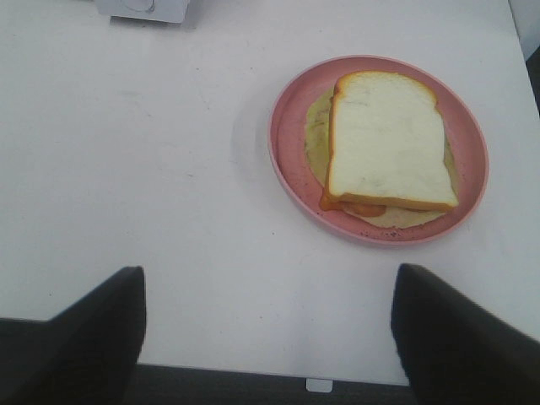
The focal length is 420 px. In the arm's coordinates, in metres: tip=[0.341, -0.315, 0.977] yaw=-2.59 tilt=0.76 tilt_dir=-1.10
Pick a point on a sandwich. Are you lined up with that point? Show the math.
Sandwich: at (388, 152)
Going straight down, the gripper lands at: (239, 338)
Gap right in the image ≈ 0.127 m
Gap up in the image ≈ 0.152 m
Image right, in the arm's axes = (cos(yaw), sin(yaw)) = (cos(-2.59), sin(-2.59)) = (-0.852, -0.524)
Image up, in the arm's axes = (-sin(yaw), cos(yaw)) = (0.524, -0.852)
Move = gap right * image right + gap up * image up = 0.127 * (-0.852, -0.524) + 0.152 * (0.524, -0.852) = (-0.029, -0.196) m
New position = tip + move = (0.341, -0.315) + (-0.029, -0.196) = (0.312, -0.511) m
Length of the move = sqrt((-0.029)^2 + (-0.196)^2) = 0.198 m
Lined up (within 0.02 m)? 0.198 >= 0.02, so no
